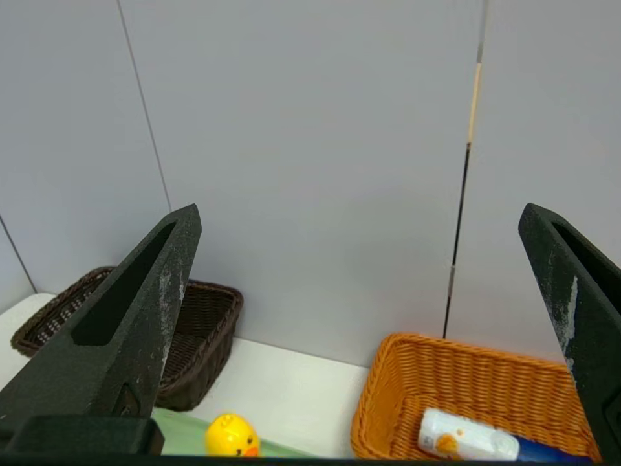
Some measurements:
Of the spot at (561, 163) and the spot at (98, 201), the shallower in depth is the spot at (561, 163).
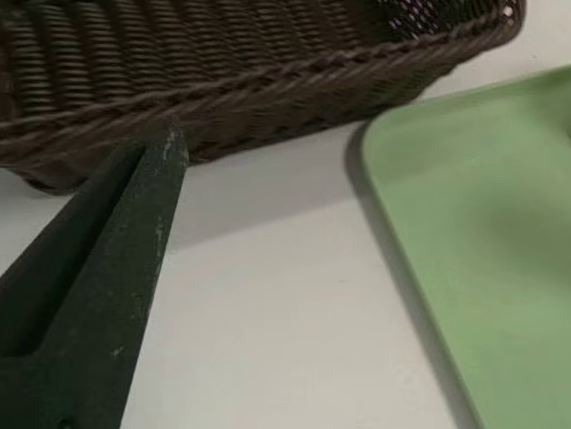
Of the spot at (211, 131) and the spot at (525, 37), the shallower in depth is the spot at (211, 131).
